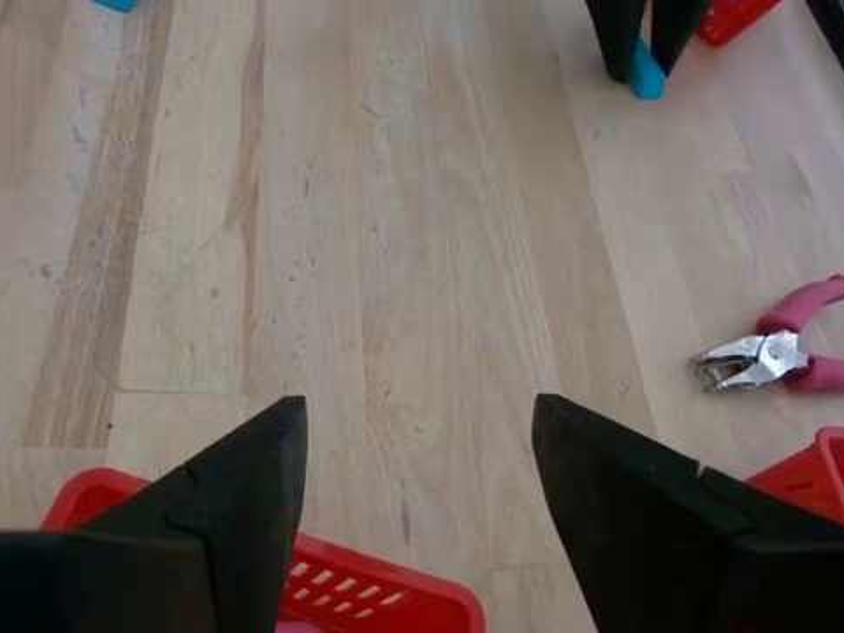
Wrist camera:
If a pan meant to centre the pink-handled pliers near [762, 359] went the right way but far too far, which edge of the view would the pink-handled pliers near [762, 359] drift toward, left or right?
Left

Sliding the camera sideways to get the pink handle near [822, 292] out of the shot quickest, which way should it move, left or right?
Left

